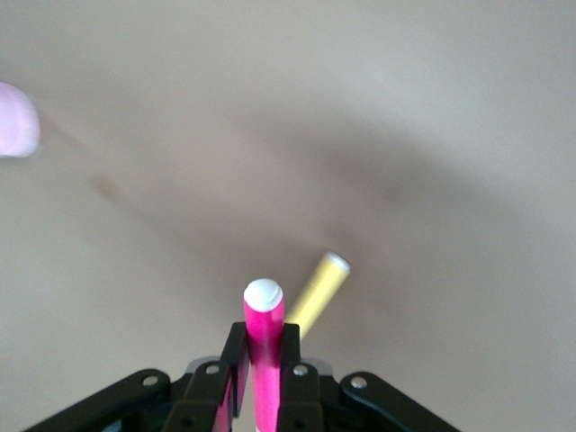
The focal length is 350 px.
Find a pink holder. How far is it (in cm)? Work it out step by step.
Pixel: (16, 120)
Endpoints: (20, 90), (20, 157)
Apparent size = 157 - 90 = 67 px
Actual size: about 7.4 cm
Depth = focal length * actual size / apparent size = 350 * 7.4 / 67 = 38.7 cm
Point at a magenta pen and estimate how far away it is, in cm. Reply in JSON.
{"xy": [265, 337], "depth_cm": 14.0}
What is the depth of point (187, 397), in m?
0.102
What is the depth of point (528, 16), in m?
0.247
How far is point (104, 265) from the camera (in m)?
0.413
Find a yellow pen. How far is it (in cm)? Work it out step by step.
Pixel: (320, 283)
Endpoints: (305, 287), (328, 303)
Apparent size = sqrt((328 - 305)^2 + (303 - 287)^2) = 28 px
Actual size: about 2.8 cm
Depth = focal length * actual size / apparent size = 350 * 2.8 / 28 = 35.0 cm
